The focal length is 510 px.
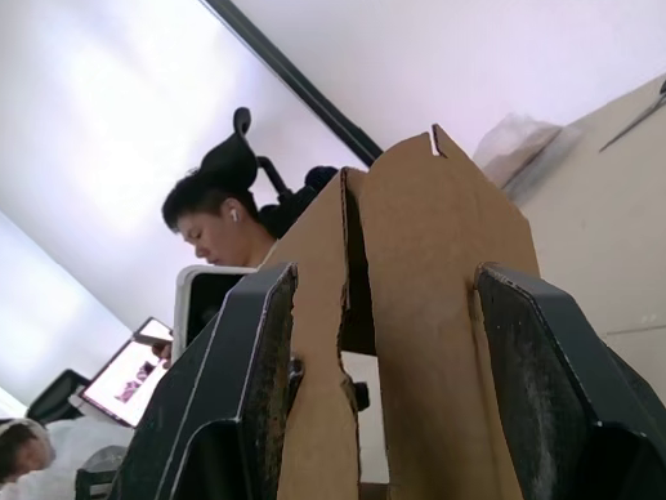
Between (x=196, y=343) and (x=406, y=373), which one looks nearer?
(x=196, y=343)

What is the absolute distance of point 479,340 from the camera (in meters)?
0.10

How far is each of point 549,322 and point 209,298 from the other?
189 millimetres

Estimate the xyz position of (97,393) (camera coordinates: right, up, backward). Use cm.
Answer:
(-62.6, -38.1, -138.1)

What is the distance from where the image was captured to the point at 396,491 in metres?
0.09

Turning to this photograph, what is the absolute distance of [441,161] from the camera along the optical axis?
0.12m

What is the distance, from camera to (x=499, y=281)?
3.40 inches

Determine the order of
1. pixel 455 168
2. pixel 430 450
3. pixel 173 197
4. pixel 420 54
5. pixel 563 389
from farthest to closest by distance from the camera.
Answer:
pixel 173 197 > pixel 420 54 > pixel 455 168 > pixel 430 450 > pixel 563 389

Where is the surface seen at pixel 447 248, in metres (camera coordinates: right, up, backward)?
(0.025, 0.001, -0.109)

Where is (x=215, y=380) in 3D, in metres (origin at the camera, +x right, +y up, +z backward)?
(-0.015, -0.017, -0.066)

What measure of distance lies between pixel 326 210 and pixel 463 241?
0.04 metres

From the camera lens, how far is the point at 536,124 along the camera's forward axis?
0.64 metres

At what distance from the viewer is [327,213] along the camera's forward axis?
133 millimetres

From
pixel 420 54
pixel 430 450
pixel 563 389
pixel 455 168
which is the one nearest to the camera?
pixel 563 389

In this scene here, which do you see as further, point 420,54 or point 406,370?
point 420,54

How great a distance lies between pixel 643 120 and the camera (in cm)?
49.8

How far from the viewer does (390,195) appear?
0.12 metres

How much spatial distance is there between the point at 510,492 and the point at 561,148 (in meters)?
0.57

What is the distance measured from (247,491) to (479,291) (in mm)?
55

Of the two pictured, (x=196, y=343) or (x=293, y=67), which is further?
(x=293, y=67)

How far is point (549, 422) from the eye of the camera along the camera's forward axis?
0.222ft

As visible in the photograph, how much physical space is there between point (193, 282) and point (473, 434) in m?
0.17
